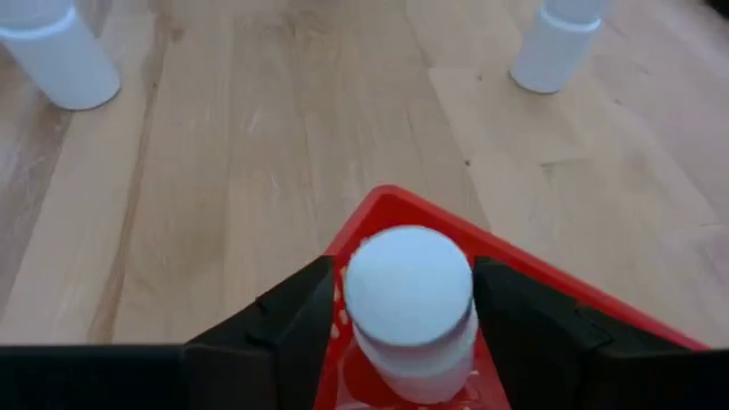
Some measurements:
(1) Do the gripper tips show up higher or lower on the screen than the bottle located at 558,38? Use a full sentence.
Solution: In the picture, the gripper tips appear lower than the bottle located at 558,38.
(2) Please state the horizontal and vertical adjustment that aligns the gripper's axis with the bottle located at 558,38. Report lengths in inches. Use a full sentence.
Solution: To center the bottle located at 558,38 on the tool axis, the gripper moves 4.4 in to the right and 2.9 in up.
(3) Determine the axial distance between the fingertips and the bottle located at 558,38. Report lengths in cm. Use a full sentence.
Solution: Projected onto the approach axis, the distance from the fingertips to the bottle located at 558,38 comes to 15.7 cm.
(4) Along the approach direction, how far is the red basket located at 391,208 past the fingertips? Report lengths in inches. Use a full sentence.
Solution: In the gripper's forward direction, the gap from the tips to the red basket located at 391,208 measures 1.4 in.
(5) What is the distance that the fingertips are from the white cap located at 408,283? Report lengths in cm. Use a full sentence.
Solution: The distance separating the white cap located at 408,283 from the fingertips is 0.8 cm.
